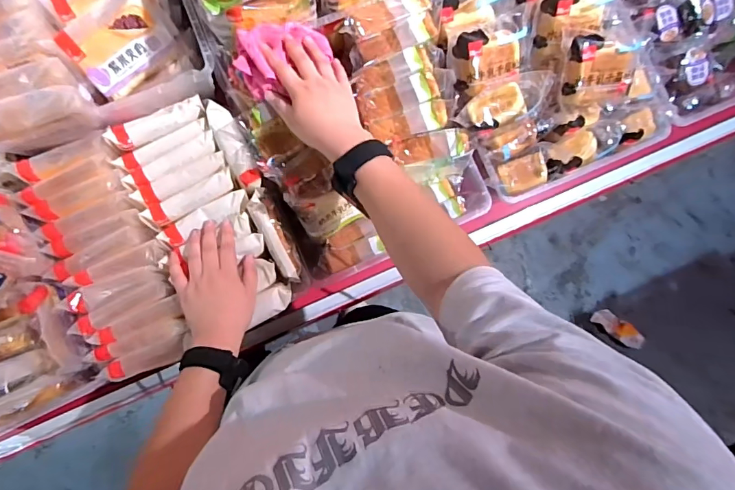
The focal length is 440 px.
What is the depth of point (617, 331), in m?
1.47
